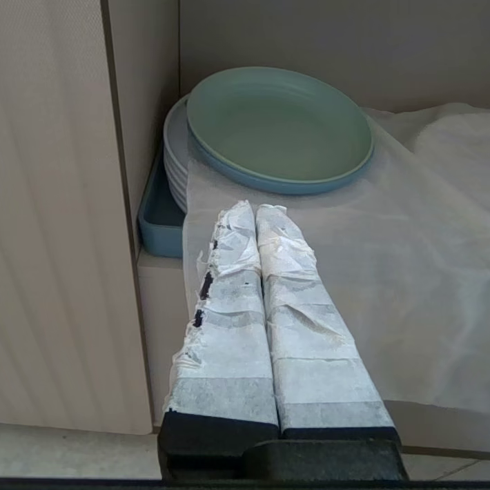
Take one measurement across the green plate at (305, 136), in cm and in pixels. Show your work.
Physical size ≈ 18.6 cm
Edges: (186, 110), (373, 152)
Size in the image = √((373 - 186)² + (152 - 110)²) = 192 px
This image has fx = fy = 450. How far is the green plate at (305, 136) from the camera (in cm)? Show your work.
Depth = focal length × physical size / size in the image = 450 × 18.6 / 192 = 43.6 cm
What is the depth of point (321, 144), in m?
0.46
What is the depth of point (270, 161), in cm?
42.9
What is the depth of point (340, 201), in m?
0.40
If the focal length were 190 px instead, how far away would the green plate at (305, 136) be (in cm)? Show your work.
Depth = focal length × physical size / size in the image = 190 × 18.6 / 192 = 18.4 cm
